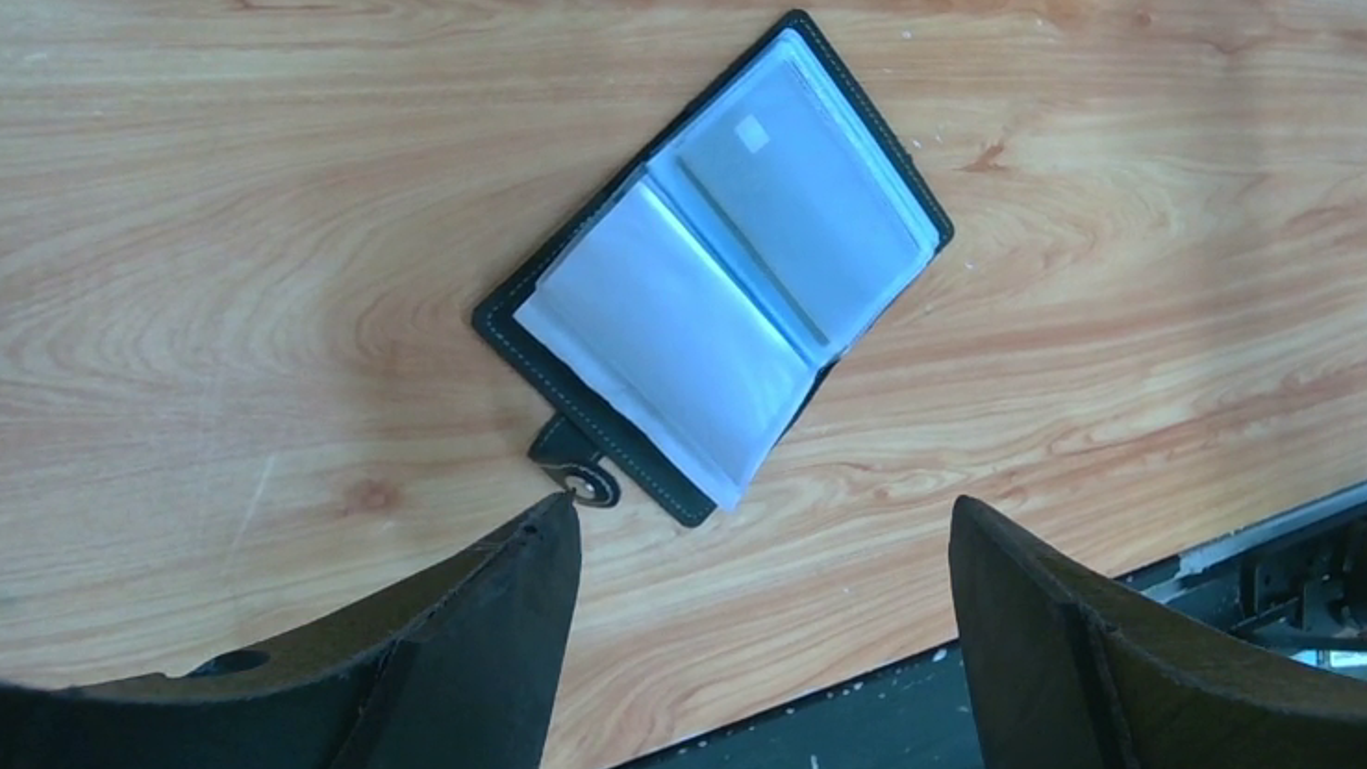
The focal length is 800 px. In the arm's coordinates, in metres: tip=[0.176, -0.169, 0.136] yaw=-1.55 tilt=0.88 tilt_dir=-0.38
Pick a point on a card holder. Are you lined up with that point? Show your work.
Card holder: at (677, 319)
Where the gripper would land if it went straight down: (595, 431)
Gap right in the image ≈ 0.025 m
Gap up in the image ≈ 0.036 m
Image right, in the arm's axes = (cos(yaw), sin(yaw)) = (cos(-1.55), sin(-1.55)) = (0.021, -1.000)
Image up, in the arm's axes = (-sin(yaw), cos(yaw)) = (1.000, 0.021)
Move = gap right * image right + gap up * image up = 0.025 * (0.021, -1.000) + 0.036 * (1.000, 0.021) = (0.037, -0.024) m
Goal = tip + move = (0.176, -0.169) + (0.037, -0.024) = (0.213, -0.193) m
Length of the move = sqrt(0.037^2 + (-0.024)^2) = 0.044 m
Lined up (within 0.02 m)? 0.044 >= 0.02, so no
